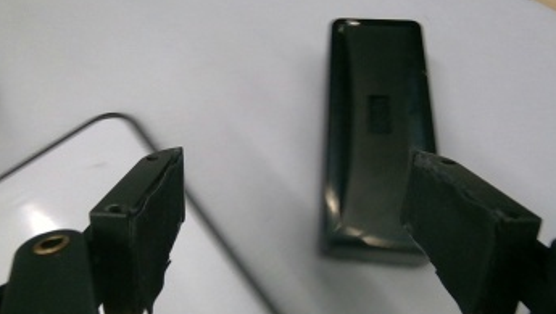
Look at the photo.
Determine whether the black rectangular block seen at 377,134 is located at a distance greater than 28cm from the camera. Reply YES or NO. NO.
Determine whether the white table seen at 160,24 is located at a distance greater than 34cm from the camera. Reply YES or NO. NO.
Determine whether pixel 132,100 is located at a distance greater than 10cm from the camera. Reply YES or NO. YES.
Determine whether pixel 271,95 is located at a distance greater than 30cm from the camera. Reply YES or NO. NO.
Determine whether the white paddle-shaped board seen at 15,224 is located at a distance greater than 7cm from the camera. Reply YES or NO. YES.
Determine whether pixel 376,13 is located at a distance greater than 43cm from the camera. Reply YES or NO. NO.
